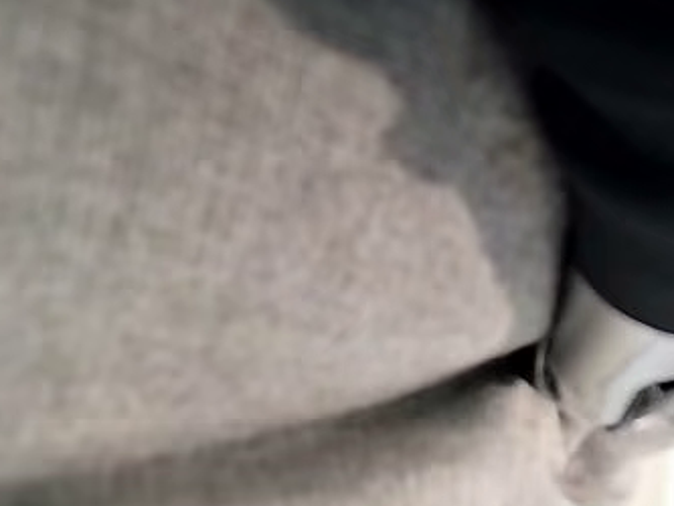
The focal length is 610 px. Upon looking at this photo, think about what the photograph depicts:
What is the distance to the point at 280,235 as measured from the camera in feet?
0.226

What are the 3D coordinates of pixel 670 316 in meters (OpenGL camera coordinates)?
(0.039, -0.007, -0.066)

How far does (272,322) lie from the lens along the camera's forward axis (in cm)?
7.3

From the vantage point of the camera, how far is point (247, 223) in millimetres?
67

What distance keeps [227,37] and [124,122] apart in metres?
0.012

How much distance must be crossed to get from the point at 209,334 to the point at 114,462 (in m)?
0.021

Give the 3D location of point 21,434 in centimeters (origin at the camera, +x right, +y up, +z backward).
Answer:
(-3.4, -2.0, -7.4)

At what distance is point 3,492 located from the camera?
7.7cm

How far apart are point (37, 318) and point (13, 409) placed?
1.2 centimetres

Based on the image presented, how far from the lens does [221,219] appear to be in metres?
0.067

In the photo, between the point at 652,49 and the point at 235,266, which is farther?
the point at 235,266

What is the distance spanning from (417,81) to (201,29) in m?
0.022

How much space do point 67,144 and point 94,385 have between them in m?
0.027

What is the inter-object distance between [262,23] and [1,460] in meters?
0.056

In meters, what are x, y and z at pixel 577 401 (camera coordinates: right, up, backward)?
(0.036, -0.022, -0.086)

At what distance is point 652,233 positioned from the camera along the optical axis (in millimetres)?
60

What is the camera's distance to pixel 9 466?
76 millimetres

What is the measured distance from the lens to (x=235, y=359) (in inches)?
2.93

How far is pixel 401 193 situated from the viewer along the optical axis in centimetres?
7.0
